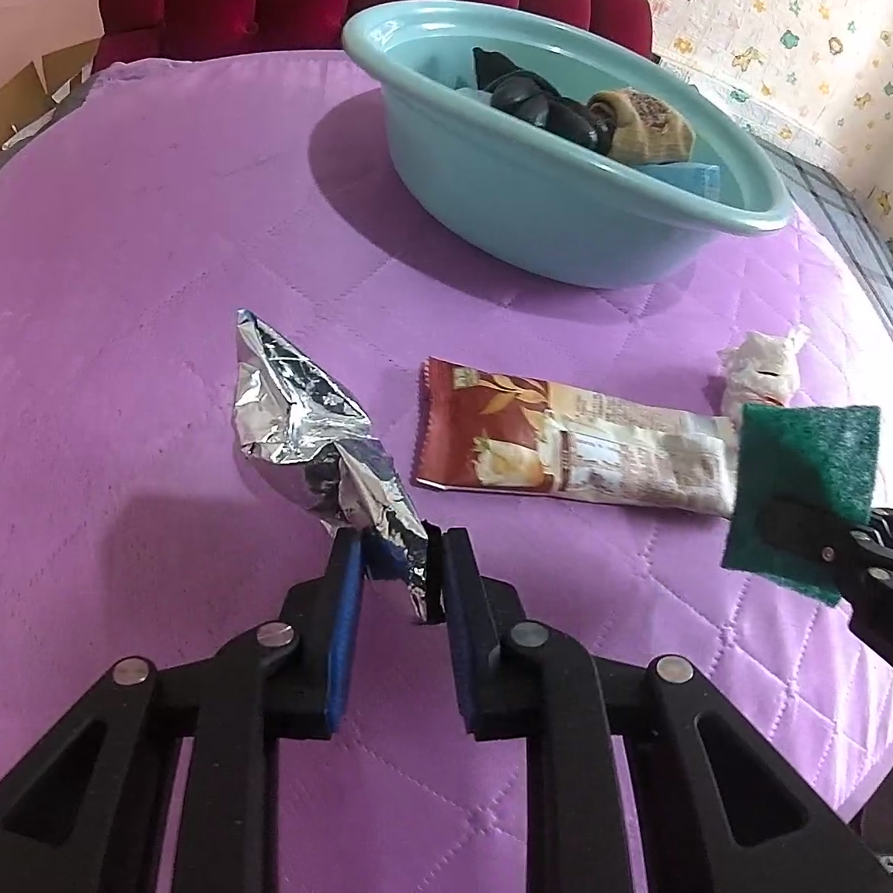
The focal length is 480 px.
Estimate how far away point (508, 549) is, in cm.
16.8
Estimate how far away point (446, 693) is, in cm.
14.2
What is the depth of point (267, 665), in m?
0.069
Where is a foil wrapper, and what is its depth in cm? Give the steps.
Position in the image: (313, 442)
Endpoints: (297, 503), (370, 422)
Apparent span = sqrt((370 - 297)^2 + (503 - 422)^2) = 109 px
True span ≈ 3.0 cm
Depth = focal length * true span / apparent span = 480 * 3.0 / 109 = 13.2 cm
